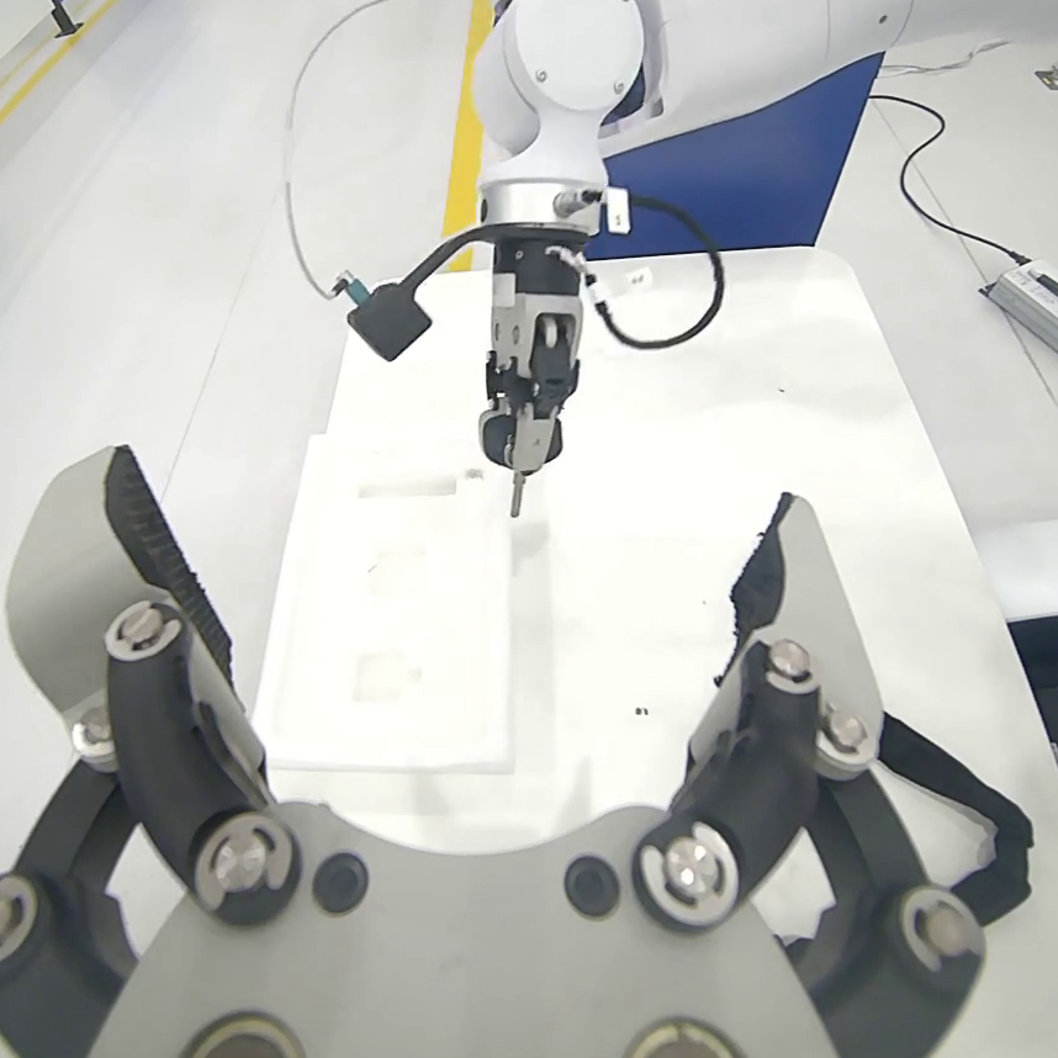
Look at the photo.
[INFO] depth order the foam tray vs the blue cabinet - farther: blue cabinet
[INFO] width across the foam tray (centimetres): 19.8
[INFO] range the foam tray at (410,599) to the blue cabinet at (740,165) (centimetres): 62.3
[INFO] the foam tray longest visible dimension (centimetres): 27.9
